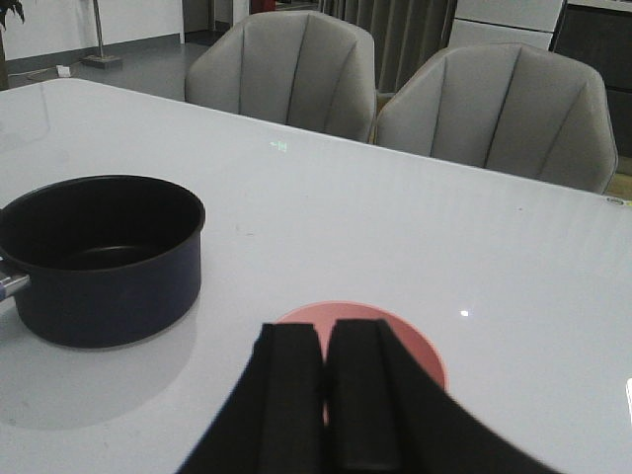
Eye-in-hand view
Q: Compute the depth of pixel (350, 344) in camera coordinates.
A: 107 mm.
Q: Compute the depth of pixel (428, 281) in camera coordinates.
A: 537 mm.
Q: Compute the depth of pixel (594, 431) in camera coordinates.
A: 384 mm.
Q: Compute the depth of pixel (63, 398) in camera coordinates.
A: 364 mm.
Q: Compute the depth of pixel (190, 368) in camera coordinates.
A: 399 mm.
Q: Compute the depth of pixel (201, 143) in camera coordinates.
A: 828 mm.
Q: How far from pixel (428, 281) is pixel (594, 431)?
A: 206 mm.
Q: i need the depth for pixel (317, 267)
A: 542 mm.
